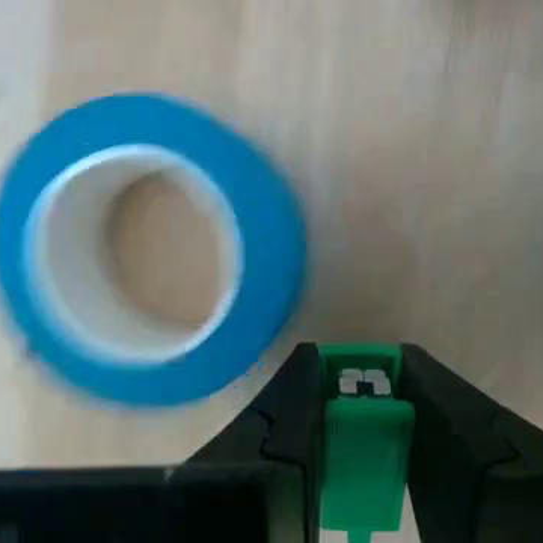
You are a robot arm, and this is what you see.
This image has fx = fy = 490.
**If the blue tape roll were pushed to the right in the image, would it end up nearer the photo's centre?
Options: no | yes**
yes

**Which direction, left or right, would a camera pan that heads toward the blue tape roll?
Options: left | right**
left

